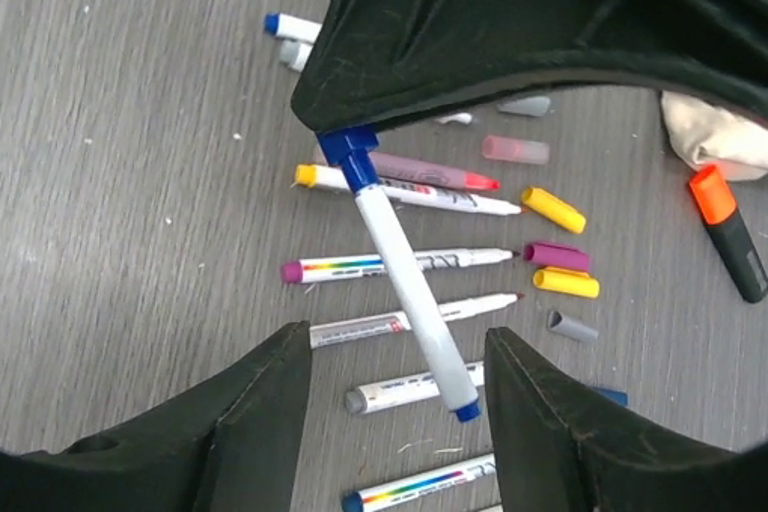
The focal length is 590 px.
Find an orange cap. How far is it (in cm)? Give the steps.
Position in the image: (708, 185)
Edges: (699, 171), (725, 219)
Apparent size = √((725 − 699)² + (219 − 171)²) = 55 px
Real size ≈ 3.7 cm
Depth = focal length × real size ÷ apparent size = 590 × 3.7 ÷ 55 = 39.7 cm
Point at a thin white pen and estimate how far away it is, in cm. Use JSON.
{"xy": [354, 329], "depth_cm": 28.1}
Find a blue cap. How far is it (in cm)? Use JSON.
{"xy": [350, 502], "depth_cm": 27.9}
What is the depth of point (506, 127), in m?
0.34
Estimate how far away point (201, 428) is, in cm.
8.1
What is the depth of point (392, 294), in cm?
30.2
